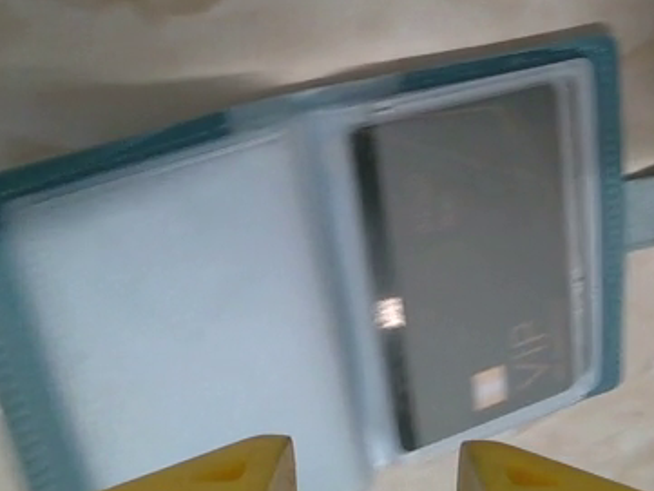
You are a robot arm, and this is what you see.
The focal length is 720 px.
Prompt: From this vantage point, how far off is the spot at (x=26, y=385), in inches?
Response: 5.4 in from the camera.

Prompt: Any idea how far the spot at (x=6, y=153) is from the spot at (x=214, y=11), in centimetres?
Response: Estimated: 5.1 cm.

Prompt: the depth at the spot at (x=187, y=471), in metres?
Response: It's roughly 0.081 m from the lens.

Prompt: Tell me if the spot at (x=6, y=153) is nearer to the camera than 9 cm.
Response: no

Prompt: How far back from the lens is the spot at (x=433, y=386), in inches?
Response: The camera is 7.1 in from the spot at (x=433, y=386).

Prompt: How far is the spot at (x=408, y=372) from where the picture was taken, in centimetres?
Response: It's about 17.8 cm away.

